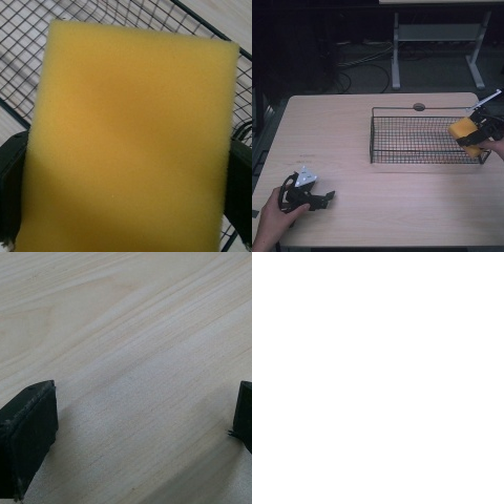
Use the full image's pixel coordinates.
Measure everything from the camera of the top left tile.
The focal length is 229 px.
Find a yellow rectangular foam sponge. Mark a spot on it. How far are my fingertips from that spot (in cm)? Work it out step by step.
Where the fingertips would meet: at (115, 143), depth ≈ 11.2 cm
Yellow rectangular foam sponge: at (127, 142), depth ≈ 6.8 cm
Forward = object depth - fingertip depth = 6.8 - 11.2 = -4.4 cm
Right of the fingertips ≈ 0.0 cm
Down from the fingertips ≈ -0.4 cm
Total distance = √(forward² + right² + down²) = √((-4.4)² + 0.0² + (-0.4)²) = 4.4 cm
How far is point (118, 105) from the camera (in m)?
0.069
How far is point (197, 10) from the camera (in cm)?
25.5
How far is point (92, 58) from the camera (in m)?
0.071
